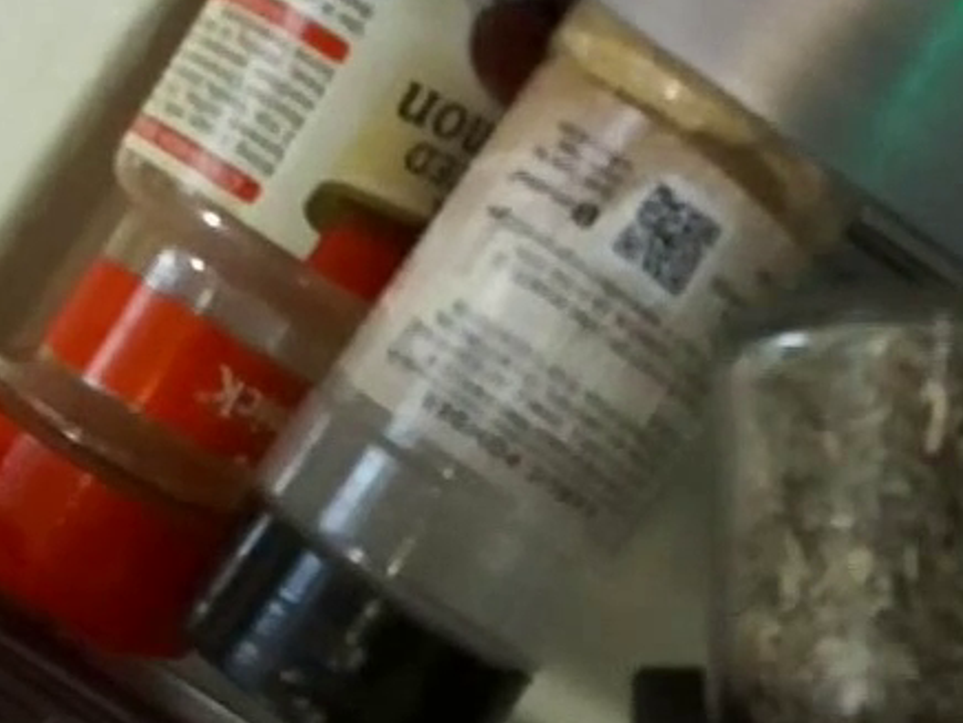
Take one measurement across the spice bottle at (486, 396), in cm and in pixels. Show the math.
True size ≈ 4.0 cm
Edges: (371, 317), (643, 505)
Apparent size = √((643 - 371)² + (505 - 317)²) = 331 px
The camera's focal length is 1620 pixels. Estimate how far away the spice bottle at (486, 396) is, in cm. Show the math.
Distance = focal length × true size / apparent size = 1620 × 4.0 / 331 = 19.6 cm
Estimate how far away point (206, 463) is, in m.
0.215
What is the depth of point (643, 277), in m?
0.191
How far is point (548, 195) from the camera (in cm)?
19.1
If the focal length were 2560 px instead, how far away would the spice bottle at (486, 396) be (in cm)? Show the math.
Distance = focal length × true size / apparent size = 2560 × 4.0 / 331 = 30.9 cm
